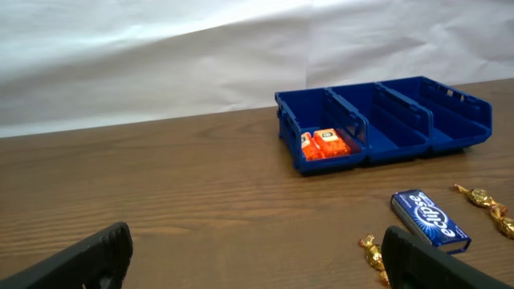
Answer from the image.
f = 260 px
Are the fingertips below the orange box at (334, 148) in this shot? yes
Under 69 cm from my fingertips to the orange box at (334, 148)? yes
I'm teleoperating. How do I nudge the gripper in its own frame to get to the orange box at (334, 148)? right by 10.8 cm; down by 10.8 cm; forward by 29.1 cm
